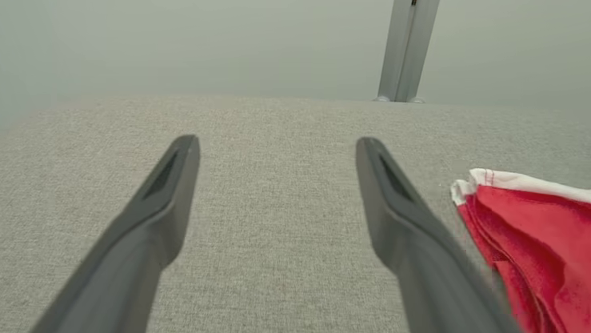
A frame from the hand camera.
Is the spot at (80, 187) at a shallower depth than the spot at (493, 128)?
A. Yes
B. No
A
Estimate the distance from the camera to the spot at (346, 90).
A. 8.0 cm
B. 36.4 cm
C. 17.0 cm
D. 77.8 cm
D
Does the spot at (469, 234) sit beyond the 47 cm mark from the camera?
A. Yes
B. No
B
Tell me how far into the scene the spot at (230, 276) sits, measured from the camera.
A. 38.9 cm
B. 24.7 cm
B
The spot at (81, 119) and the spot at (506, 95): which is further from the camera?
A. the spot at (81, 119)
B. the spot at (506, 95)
B
